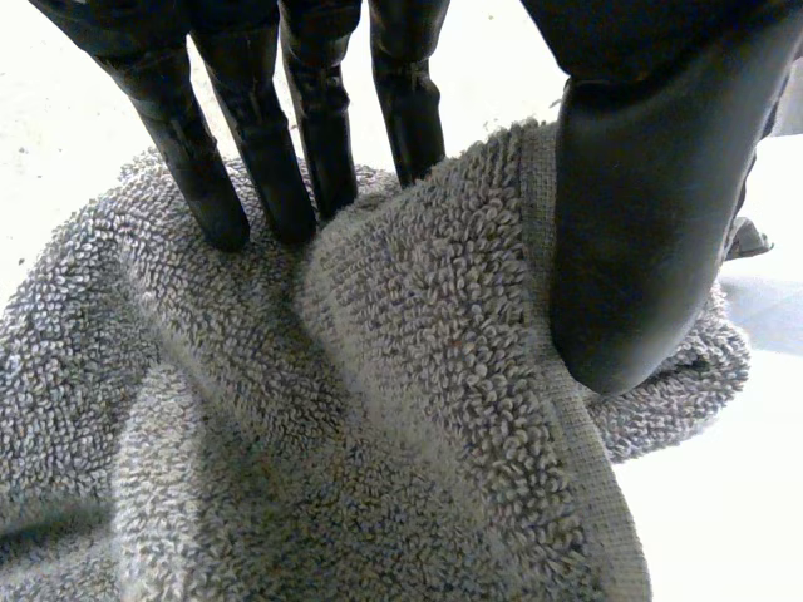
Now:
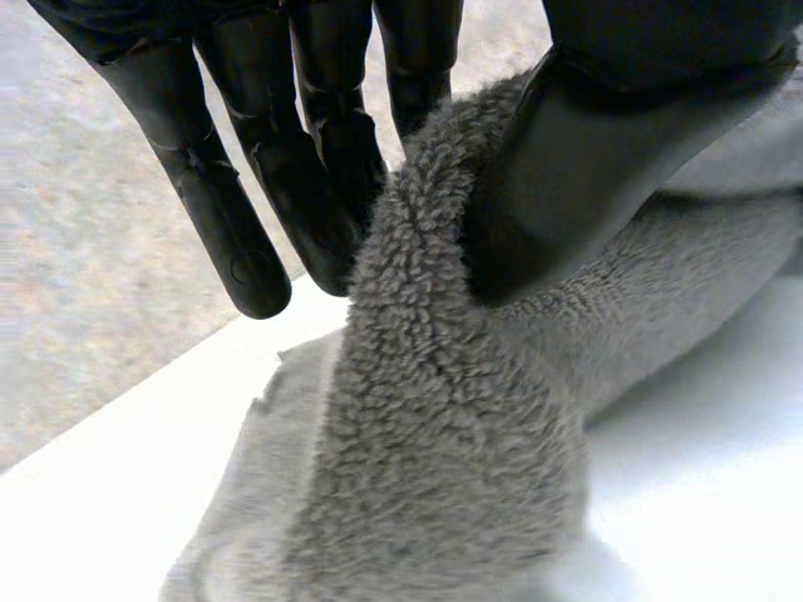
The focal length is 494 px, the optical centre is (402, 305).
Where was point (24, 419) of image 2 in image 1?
out of view
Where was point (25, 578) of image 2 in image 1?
out of view
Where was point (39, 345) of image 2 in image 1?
out of view
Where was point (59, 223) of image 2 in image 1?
out of view
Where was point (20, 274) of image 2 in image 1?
out of view
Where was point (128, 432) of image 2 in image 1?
out of view
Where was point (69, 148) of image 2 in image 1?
out of view
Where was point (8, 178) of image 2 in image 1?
out of view
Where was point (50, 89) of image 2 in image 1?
out of view
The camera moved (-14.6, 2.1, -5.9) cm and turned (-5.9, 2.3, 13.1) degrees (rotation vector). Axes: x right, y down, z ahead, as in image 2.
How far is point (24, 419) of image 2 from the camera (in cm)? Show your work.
Same point in image 1: out of view, so can't triangulate
Depth ≈ 55.9 cm
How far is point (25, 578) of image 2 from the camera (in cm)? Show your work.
Same point in image 1: out of view, so can't triangulate
Depth ≈ 36.4 cm
